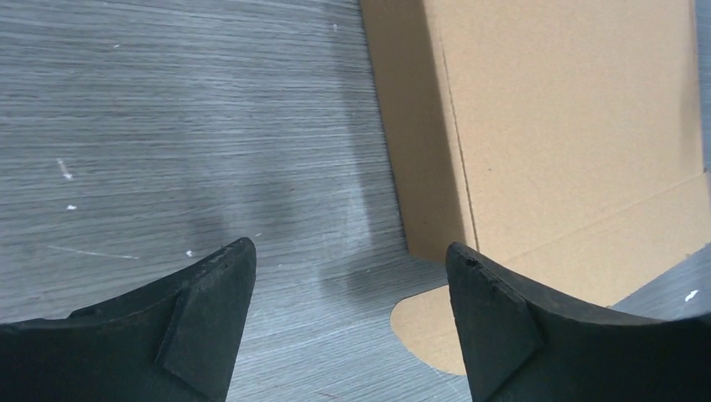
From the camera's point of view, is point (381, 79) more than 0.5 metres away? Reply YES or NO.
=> NO
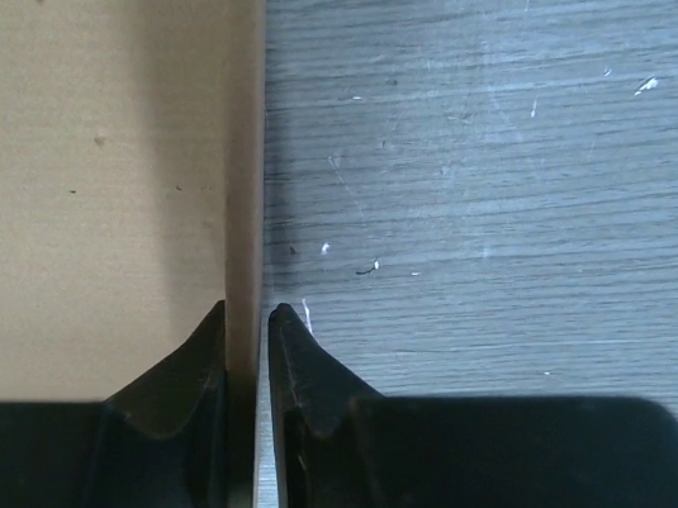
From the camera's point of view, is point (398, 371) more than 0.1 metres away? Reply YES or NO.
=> YES
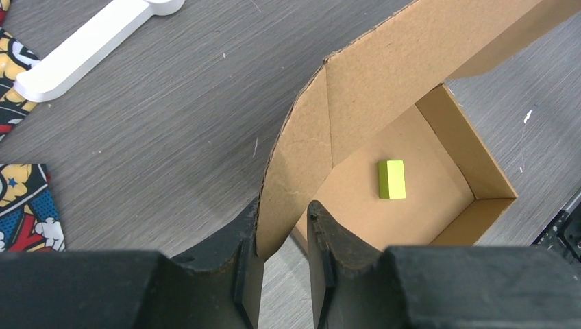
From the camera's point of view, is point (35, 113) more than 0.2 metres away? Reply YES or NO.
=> YES
